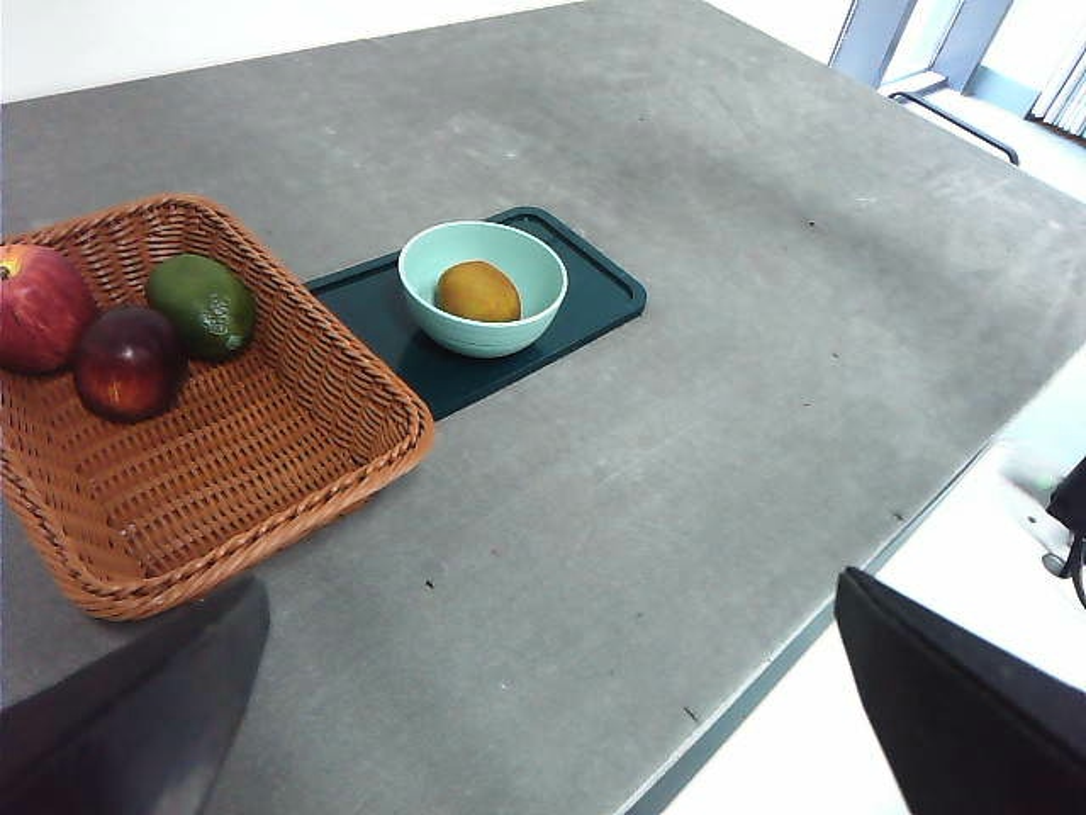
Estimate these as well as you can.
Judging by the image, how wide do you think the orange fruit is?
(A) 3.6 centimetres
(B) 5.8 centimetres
B
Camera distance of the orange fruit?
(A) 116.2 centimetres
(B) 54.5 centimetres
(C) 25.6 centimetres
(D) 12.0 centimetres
B
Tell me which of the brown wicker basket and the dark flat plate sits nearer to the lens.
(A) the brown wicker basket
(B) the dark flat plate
A
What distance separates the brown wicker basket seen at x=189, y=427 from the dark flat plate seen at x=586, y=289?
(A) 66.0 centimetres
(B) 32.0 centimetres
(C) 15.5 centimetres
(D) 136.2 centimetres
B
